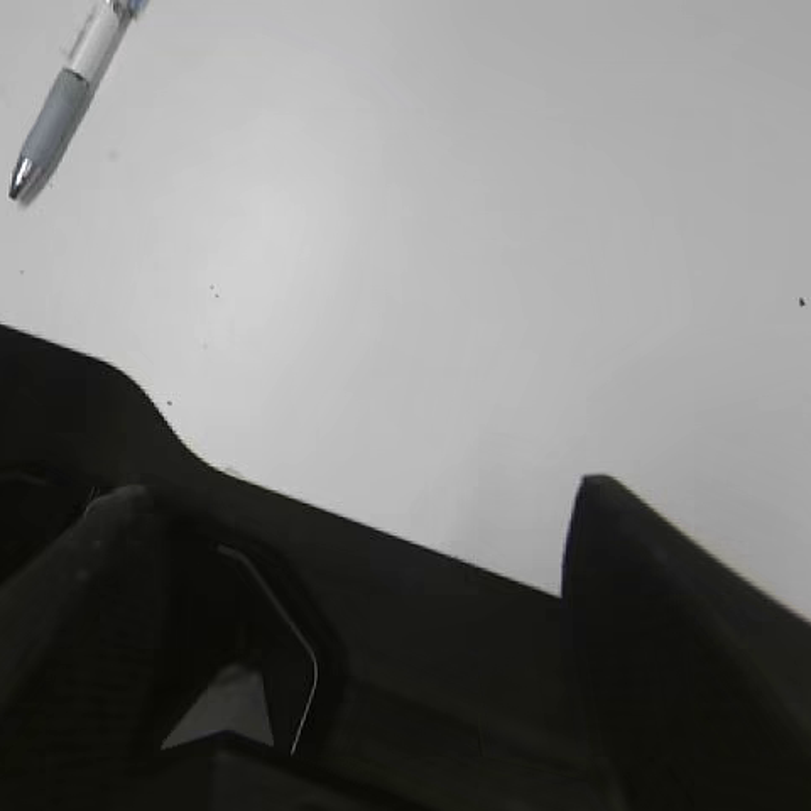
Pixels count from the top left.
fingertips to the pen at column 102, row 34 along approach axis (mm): 260
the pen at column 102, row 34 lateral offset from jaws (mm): left by 99
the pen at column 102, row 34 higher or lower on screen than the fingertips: higher
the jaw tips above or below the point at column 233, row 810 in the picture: above
